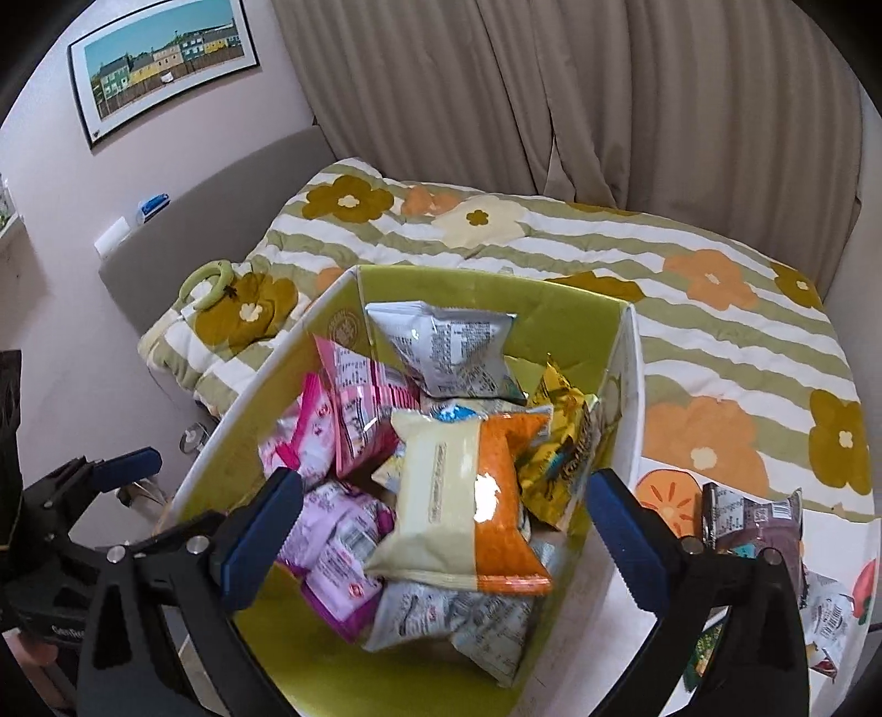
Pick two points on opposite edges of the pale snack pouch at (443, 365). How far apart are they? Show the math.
Actual span ~ 6.4 cm
Edges: (441, 397), (447, 308)
Span in pixels = sqrt((447 - 441)**2 + (397 - 308)**2) = 89 px
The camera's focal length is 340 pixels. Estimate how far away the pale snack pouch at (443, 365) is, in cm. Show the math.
Distance from the camera = focal length * actual span / span in pixels = 340 * 6.4 / 89 = 24.4 cm
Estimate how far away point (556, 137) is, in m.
0.864
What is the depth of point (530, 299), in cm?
25.5
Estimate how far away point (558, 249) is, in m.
0.804
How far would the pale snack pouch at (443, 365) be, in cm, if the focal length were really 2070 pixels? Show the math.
Distance from the camera = focal length * actual span / span in pixels = 2070 * 6.4 / 89 = 148.9 cm
